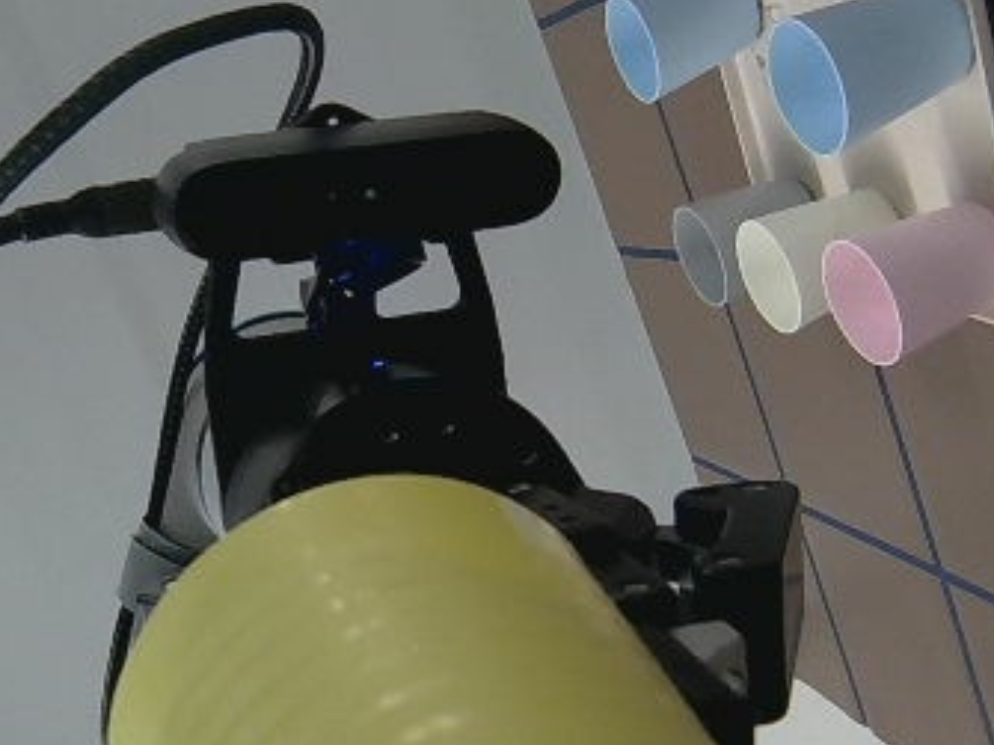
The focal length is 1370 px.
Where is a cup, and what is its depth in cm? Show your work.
Location: (856, 63)
Endpoints: (776, 99), (967, 27)
Size in pixels = √((967 − 776)² + (99 − 27)²) = 204 px
Physical size ≈ 10.3 cm
Depth = focal length × physical size ÷ size in pixels = 1370 × 10.3 ÷ 204 = 69.2 cm
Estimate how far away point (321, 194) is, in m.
0.291
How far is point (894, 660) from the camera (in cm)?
120.8
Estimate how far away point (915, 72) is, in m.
0.707
